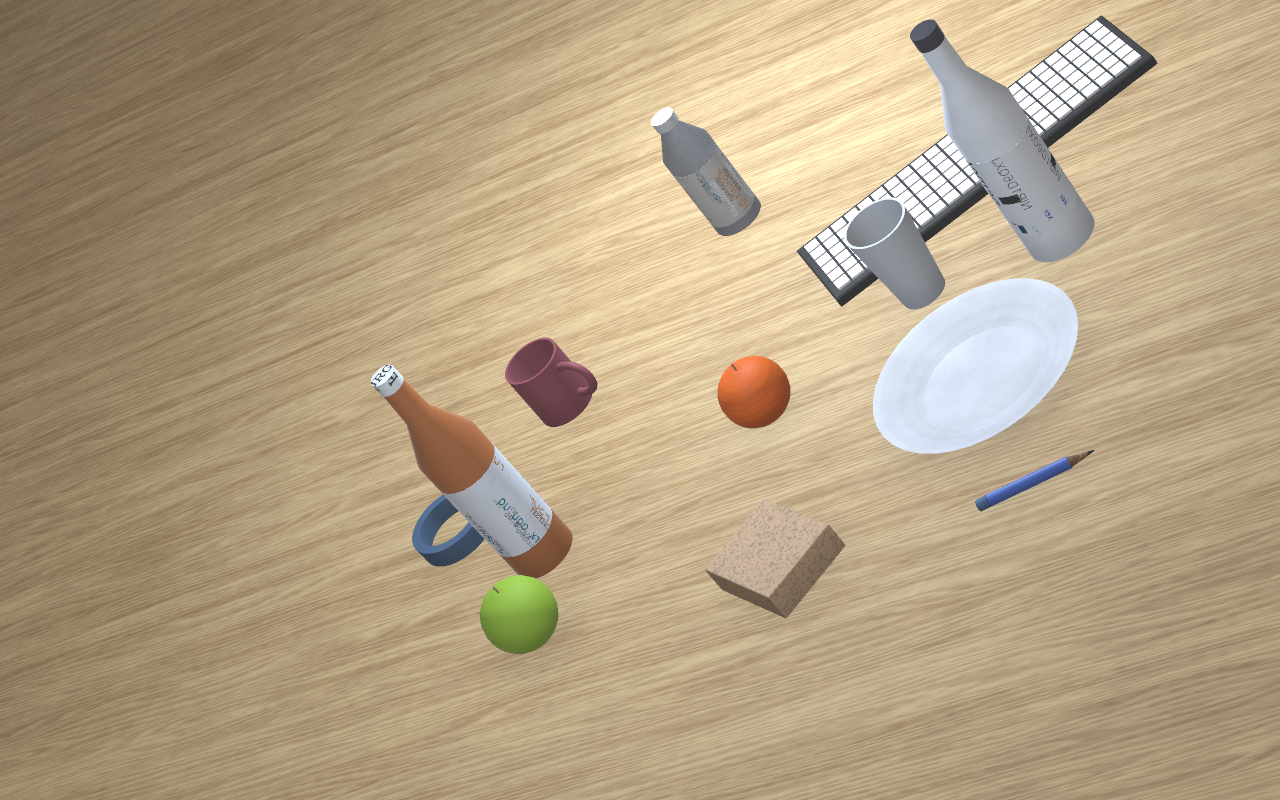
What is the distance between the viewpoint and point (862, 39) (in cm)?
332.5

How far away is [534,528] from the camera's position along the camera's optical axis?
291.9 cm

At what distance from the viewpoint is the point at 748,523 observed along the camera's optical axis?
274.9cm

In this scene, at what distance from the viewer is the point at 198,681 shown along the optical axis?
3.199 meters

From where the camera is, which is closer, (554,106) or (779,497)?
(779,497)

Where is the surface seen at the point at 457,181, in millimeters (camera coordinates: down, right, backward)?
(-297, -248, -3672)

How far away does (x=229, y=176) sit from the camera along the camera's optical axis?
4095 mm

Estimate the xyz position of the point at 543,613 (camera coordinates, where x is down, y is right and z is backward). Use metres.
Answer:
(0.224, -0.101, -2.827)

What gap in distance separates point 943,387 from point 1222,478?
1.278 ft

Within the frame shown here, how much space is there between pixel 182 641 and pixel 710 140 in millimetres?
884

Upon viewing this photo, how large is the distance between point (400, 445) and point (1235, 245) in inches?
43.46

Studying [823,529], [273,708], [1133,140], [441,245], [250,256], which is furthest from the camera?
[250,256]

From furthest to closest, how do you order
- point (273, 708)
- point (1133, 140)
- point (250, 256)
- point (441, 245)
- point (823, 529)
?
point (250, 256)
point (441, 245)
point (273, 708)
point (1133, 140)
point (823, 529)

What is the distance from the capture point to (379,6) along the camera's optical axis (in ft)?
13.787

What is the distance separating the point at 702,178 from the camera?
3.140 m

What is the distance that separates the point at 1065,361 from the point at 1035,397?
0.047 metres

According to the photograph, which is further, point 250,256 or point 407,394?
point 250,256

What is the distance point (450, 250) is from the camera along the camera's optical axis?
3.554m

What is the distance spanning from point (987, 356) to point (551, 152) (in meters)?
0.984

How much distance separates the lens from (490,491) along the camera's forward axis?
113.27 inches

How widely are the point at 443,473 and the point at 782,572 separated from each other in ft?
1.334

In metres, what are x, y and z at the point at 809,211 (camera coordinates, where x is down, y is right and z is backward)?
(-0.219, 0.197, -3.135)

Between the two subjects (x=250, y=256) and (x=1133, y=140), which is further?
(x=250, y=256)
